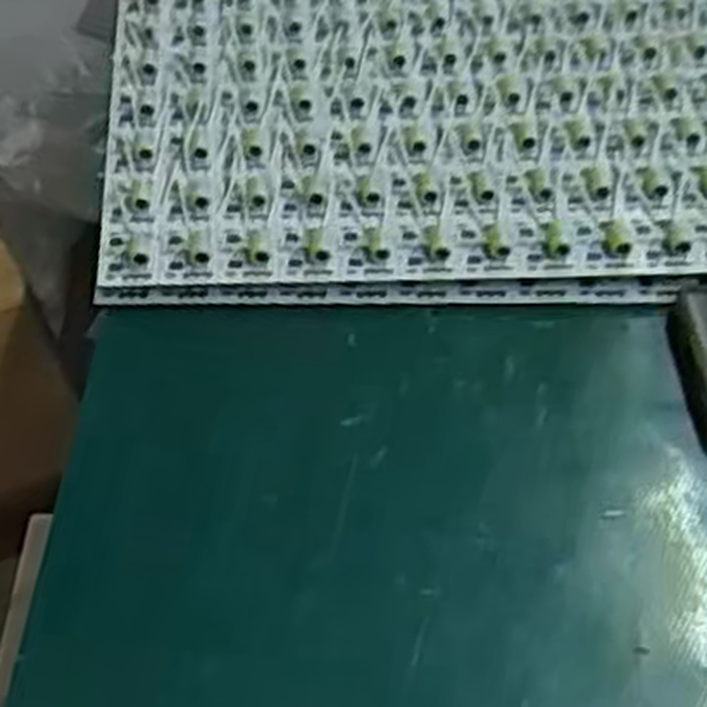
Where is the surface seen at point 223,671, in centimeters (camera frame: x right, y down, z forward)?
(-3.7, 9.1, 35.4)

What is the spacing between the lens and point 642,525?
40.5cm

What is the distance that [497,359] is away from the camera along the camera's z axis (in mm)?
458

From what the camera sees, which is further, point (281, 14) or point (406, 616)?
point (281, 14)

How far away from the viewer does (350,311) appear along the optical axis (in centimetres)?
47.7

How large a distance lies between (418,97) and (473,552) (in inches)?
9.34

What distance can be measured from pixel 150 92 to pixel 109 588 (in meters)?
0.269

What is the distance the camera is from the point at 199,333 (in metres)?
0.467

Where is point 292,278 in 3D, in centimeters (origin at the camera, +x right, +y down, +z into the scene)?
(-2.3, -2.8, 47.6)

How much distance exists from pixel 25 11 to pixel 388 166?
1.014 m

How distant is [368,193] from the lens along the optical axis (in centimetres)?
50.7

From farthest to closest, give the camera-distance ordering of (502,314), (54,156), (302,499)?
(54,156) → (502,314) → (302,499)

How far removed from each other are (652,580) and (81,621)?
173 mm

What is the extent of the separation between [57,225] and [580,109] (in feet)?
3.365

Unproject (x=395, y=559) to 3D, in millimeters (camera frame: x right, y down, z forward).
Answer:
(13, 64, 389)

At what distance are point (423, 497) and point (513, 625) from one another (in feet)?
0.170

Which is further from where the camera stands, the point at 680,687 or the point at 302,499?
the point at 302,499

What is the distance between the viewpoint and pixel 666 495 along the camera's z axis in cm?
41.5

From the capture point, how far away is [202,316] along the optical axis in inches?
18.62

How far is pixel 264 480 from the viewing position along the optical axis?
1.329 ft

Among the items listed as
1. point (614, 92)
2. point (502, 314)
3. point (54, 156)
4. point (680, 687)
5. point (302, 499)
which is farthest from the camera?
point (54, 156)

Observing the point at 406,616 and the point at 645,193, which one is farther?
the point at 645,193

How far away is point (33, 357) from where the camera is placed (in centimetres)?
74.1
